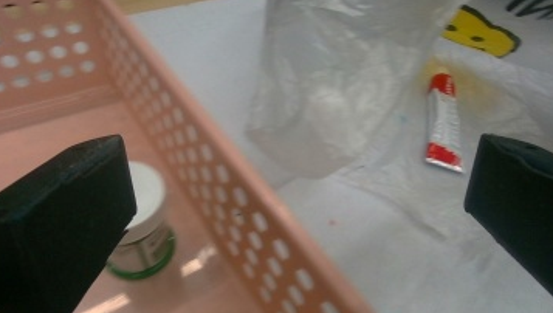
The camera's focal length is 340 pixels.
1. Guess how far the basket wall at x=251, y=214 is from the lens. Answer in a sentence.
The camera is 5.7 in from the basket wall at x=251, y=214.
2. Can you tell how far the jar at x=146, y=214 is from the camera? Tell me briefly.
Approximately 5.9 in.
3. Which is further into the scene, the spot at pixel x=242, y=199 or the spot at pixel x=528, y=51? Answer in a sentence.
The spot at pixel x=528, y=51 is more distant.
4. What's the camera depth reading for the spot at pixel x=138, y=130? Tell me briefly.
Maybe 10.1 in.
